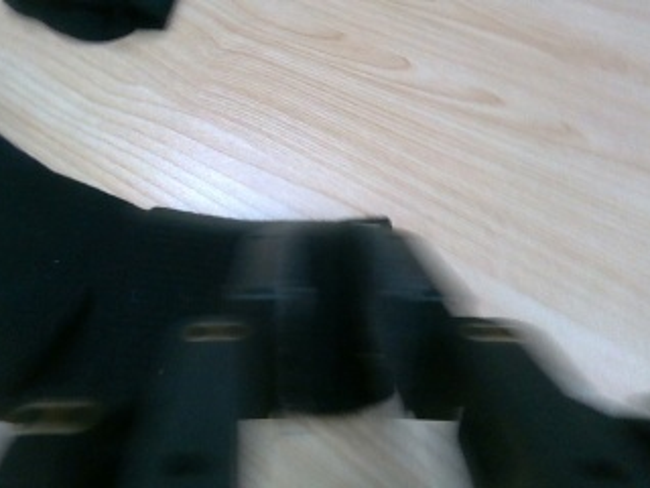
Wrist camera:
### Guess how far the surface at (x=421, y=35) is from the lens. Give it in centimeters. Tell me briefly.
Looks like 24.9 cm.

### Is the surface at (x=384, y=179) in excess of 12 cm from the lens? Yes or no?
Yes

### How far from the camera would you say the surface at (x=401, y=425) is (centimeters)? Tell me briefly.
13.7 cm.

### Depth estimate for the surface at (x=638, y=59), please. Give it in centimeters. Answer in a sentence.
The depth is 24.5 cm.

